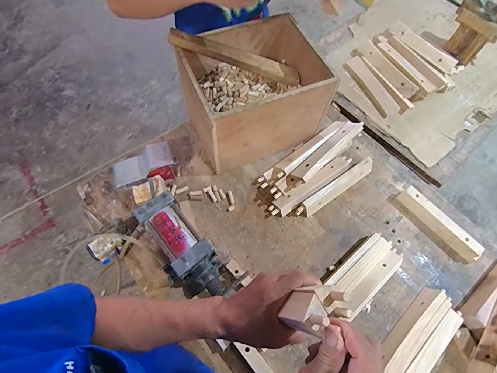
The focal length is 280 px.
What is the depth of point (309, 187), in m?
0.752
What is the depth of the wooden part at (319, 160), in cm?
74.5
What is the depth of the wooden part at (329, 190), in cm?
77.0
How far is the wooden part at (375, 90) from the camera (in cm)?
93.6
